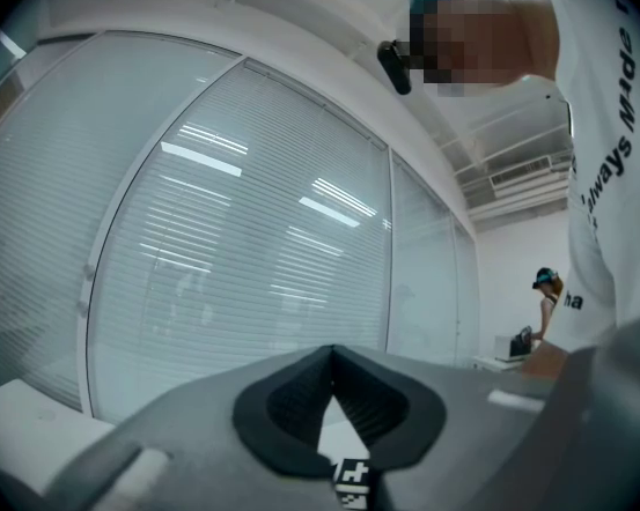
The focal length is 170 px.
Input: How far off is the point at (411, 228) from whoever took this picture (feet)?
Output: 4.0 feet.
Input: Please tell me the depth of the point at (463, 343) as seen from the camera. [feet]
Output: 5.1 feet.
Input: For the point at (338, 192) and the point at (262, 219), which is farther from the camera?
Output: The point at (338, 192).
